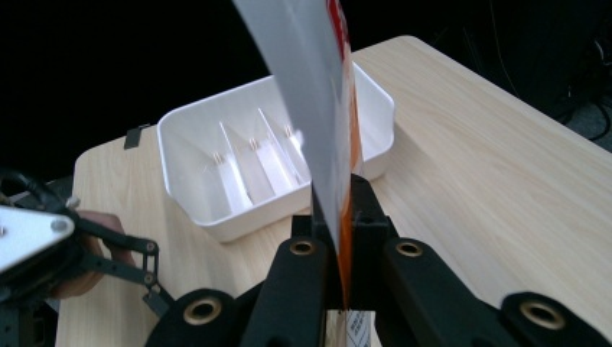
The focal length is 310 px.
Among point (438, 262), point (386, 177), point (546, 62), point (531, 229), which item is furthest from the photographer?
point (546, 62)

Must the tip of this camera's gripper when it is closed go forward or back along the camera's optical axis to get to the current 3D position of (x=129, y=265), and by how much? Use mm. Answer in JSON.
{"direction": "forward", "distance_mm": 107}

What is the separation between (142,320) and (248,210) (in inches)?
5.79

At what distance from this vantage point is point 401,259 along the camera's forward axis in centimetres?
6.7

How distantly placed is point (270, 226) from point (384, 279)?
286 mm

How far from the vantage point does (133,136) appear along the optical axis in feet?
1.60

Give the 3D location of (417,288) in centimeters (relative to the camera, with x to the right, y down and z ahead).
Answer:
(2.1, 2.1, 5.8)

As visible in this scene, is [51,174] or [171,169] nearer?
[171,169]

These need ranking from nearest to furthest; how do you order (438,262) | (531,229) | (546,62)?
(438,262) → (531,229) → (546,62)

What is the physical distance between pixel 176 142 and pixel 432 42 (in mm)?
1293

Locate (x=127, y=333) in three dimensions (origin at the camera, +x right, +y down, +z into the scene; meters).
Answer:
(-0.167, 0.151, 0.293)

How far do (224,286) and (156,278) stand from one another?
96mm

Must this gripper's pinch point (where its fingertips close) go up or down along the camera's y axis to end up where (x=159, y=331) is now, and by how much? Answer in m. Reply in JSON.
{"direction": "down", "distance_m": 0.019}

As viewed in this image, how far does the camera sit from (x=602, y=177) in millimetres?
329

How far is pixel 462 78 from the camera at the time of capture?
1.551ft

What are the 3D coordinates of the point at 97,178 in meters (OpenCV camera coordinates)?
(-0.293, 0.008, 0.439)

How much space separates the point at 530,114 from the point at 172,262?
0.47m

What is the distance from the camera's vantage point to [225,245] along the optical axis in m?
0.34

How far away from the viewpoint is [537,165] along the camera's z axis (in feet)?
1.15

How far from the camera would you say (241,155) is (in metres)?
0.42

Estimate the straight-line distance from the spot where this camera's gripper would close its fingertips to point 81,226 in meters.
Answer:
0.20

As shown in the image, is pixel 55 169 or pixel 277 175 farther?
pixel 55 169

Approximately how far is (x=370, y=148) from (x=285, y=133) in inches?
4.53

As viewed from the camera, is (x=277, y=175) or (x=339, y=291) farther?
(x=277, y=175)

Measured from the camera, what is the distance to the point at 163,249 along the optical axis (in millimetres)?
348

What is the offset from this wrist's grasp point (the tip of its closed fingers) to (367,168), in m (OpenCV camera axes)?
(0.057, -0.012, 0.222)

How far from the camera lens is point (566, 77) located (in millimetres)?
1104
